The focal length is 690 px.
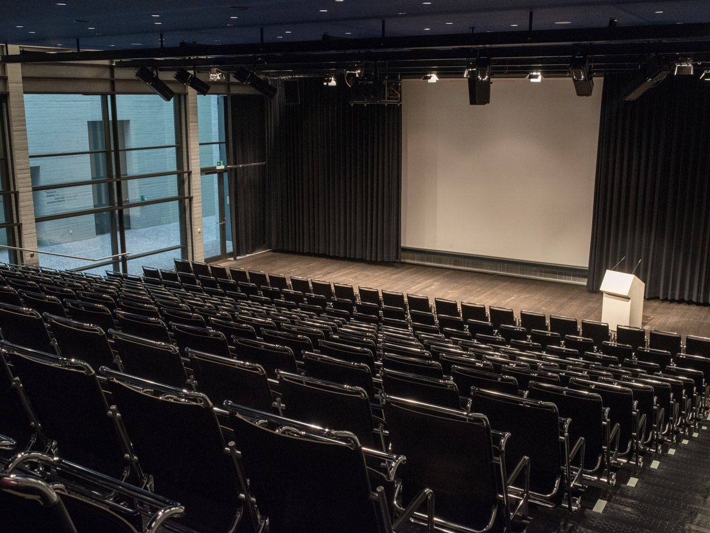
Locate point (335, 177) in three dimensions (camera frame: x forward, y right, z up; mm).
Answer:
(17766, -499, 2297)

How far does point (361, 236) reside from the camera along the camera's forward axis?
17.6 meters

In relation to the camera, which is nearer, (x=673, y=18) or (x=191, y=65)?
(x=673, y=18)

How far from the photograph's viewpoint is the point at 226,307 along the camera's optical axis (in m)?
8.24

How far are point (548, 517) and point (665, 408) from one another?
123 inches

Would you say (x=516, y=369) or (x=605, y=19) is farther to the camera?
(x=605, y=19)

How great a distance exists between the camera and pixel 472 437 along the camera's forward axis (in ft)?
9.79

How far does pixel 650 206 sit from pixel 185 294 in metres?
9.57

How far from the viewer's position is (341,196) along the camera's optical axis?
17762 millimetres

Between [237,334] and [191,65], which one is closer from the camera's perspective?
[237,334]

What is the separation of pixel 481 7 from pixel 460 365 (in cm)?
344

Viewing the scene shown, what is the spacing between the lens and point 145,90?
14944 millimetres

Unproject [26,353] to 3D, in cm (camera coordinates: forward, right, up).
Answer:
(365, -173, -46)

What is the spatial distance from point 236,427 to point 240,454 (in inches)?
20.1

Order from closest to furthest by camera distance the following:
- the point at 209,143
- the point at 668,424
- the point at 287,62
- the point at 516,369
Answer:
1. the point at 516,369
2. the point at 668,424
3. the point at 287,62
4. the point at 209,143

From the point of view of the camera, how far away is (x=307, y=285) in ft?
39.0

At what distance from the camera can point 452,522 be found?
3160 mm

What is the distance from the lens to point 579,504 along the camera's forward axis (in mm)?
3938

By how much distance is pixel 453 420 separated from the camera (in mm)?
3020

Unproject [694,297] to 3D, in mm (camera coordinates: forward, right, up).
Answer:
(13644, 6821, -618)

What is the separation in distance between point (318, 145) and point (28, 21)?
10017 millimetres

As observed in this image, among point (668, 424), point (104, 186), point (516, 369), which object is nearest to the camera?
point (516, 369)

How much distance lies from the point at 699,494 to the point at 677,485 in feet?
0.63
